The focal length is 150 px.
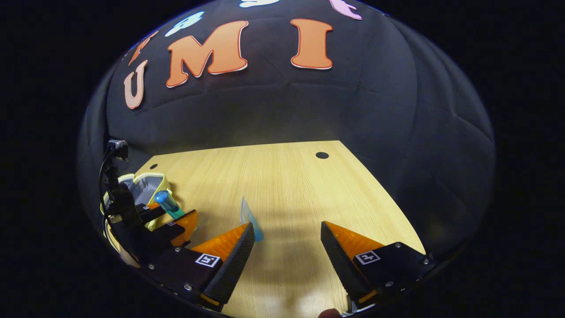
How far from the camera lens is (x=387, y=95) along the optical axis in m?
0.45

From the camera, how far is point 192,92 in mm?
408

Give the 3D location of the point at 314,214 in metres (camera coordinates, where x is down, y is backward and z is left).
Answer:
(0.138, -0.305, -0.074)

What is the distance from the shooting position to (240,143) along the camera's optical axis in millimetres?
619

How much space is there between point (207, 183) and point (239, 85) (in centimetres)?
41.1

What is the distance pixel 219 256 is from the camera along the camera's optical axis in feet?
0.24

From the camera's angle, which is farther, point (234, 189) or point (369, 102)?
point (369, 102)

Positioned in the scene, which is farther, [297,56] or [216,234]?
[297,56]

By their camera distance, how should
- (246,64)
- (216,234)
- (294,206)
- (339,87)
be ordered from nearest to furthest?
1. (216,234)
2. (294,206)
3. (246,64)
4. (339,87)

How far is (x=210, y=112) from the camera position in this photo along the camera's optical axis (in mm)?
491

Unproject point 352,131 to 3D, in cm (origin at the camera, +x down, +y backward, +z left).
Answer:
(-17.1, -60.3, -33.6)

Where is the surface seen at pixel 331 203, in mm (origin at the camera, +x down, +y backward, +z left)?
(117, -330, -124)

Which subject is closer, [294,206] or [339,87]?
[294,206]

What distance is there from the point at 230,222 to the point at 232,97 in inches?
18.84

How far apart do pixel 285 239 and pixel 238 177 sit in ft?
0.89

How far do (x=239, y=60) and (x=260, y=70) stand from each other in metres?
0.09

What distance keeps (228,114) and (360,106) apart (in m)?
0.56

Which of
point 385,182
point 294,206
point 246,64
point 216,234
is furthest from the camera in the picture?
point 385,182

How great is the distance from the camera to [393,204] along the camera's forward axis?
0.29 metres

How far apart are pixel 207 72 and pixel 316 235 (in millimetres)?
664

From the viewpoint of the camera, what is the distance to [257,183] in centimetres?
41.2

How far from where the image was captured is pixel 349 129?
0.59 m

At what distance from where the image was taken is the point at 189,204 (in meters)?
0.33
